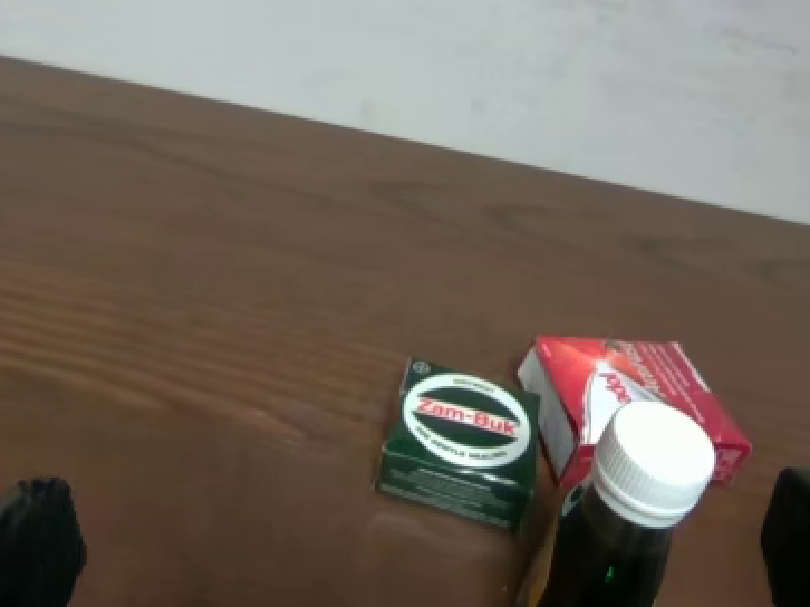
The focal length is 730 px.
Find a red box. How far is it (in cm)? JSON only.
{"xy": [590, 373], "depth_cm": 33.5}
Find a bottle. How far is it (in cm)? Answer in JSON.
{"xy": [585, 596], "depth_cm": 20.6}
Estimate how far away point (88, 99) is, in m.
0.568
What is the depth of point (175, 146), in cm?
53.0
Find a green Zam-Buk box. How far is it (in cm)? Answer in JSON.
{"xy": [460, 442], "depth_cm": 29.7}
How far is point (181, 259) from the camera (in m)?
0.414
